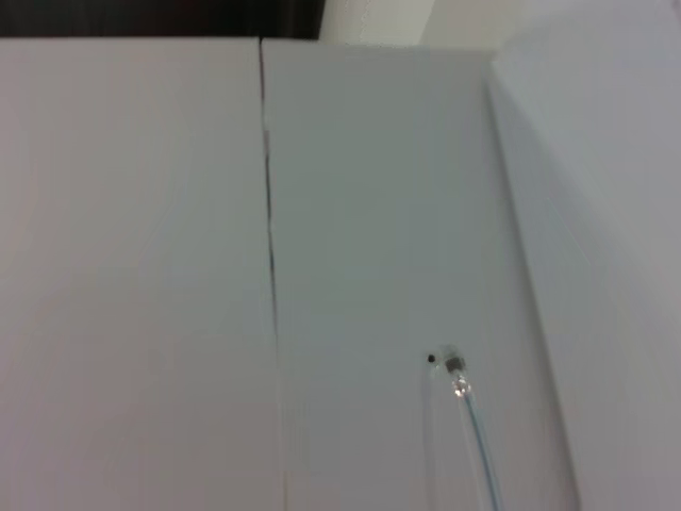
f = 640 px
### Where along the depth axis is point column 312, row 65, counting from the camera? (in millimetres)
~924 millimetres

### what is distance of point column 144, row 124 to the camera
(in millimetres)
~880 millimetres

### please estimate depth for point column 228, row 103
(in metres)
~0.902 metres

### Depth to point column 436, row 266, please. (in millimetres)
~874 millimetres

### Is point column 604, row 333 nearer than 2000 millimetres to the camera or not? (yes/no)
yes

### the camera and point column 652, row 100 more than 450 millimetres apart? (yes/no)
yes

